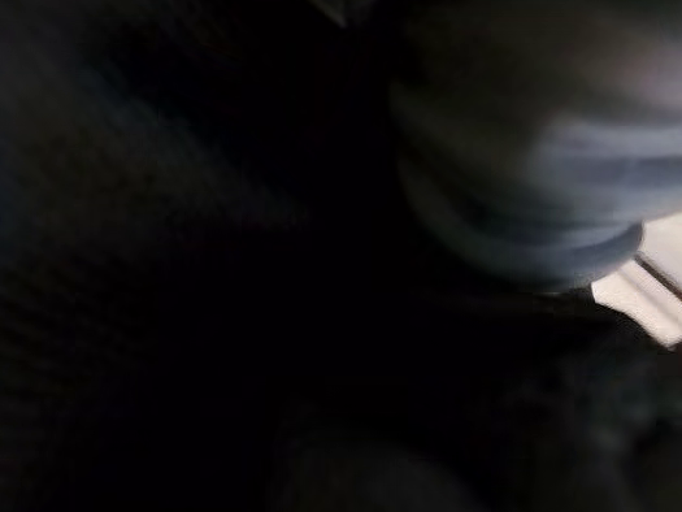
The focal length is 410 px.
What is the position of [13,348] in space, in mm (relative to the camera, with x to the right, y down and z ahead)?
(-65, 19, 81)

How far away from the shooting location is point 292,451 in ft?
0.213

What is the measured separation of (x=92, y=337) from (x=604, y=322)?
0.096 m

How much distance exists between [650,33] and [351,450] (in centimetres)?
8.4

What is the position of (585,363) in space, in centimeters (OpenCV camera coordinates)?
(4.0, 1.8, 6.5)

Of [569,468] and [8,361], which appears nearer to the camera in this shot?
[569,468]

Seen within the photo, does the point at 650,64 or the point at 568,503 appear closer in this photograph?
the point at 568,503

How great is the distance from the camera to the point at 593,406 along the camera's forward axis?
6.2 cm

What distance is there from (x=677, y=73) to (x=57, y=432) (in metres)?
0.124

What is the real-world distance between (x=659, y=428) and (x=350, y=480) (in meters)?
0.050

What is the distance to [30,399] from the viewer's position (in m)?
0.070

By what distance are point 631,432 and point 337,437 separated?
47mm

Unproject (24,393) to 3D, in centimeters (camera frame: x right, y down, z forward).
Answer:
(-5.6, 2.4, 7.1)

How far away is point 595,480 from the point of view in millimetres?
54

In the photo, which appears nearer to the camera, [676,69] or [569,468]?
[569,468]

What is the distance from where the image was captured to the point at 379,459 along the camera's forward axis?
2.49 inches

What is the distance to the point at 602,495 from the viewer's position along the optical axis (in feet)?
0.177

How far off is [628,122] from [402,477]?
7.5 centimetres

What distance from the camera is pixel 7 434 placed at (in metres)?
0.066

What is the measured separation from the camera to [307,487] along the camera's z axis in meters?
0.058

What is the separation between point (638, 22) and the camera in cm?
7.1
